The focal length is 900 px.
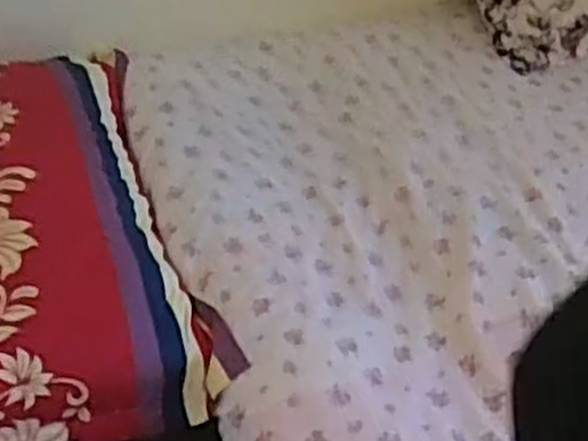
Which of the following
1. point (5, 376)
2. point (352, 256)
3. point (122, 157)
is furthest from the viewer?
point (122, 157)

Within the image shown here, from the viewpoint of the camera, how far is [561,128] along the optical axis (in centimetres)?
137.0

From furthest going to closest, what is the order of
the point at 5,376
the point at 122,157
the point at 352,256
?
the point at 122,157 → the point at 352,256 → the point at 5,376

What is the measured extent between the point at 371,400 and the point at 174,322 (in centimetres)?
25.8

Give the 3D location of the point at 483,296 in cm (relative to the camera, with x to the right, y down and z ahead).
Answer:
(22.5, 8.9, 107.7)

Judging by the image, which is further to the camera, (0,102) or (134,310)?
(0,102)

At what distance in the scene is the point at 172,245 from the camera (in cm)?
116.3

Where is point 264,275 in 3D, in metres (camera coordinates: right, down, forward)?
(-0.036, 0.066, 1.097)

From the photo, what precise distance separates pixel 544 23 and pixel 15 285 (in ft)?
3.055

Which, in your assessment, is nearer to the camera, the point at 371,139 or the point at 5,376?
the point at 5,376

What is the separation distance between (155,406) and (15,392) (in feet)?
0.504

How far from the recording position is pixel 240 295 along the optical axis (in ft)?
3.588

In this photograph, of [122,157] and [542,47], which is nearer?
[122,157]

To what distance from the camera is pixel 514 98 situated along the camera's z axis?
55.37 inches

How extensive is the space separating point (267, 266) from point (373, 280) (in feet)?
0.432

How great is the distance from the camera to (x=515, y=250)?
43.63 inches

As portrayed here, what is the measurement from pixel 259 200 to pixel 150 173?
0.532 feet

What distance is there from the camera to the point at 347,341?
104.8 centimetres

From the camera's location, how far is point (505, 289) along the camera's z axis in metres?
1.085

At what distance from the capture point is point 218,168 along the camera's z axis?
1257 mm

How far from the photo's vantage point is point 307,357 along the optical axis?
1012 mm

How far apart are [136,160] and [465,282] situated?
0.494 metres

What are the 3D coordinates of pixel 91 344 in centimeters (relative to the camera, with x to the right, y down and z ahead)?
(-22.6, 13.8, 102.1)
